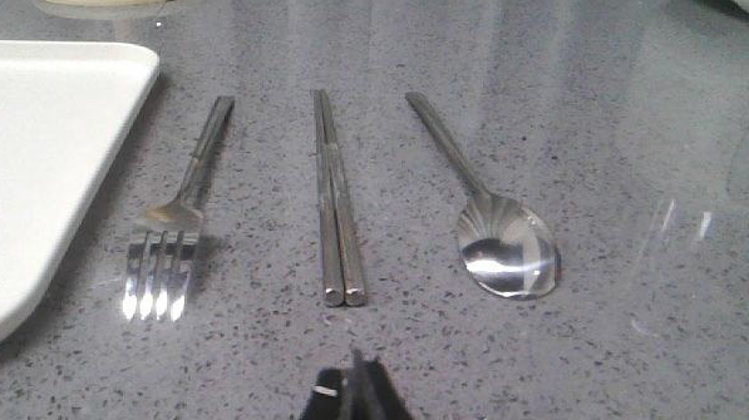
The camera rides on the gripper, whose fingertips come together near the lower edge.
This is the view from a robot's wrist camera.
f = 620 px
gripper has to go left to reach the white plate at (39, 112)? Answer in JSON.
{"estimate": true}
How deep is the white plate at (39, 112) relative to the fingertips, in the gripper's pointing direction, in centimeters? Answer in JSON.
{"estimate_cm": 22.8}
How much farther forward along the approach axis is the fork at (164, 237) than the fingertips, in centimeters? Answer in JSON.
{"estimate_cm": 10.6}
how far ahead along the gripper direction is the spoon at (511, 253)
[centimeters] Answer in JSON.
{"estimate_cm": 12.0}
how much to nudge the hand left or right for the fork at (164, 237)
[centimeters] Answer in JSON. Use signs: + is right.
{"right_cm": -6.7}
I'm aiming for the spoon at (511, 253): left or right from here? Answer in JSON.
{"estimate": "right"}
